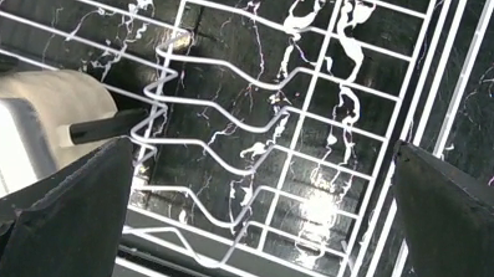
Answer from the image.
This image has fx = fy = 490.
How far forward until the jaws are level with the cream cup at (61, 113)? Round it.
0.10 m

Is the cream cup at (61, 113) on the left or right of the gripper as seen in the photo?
Left

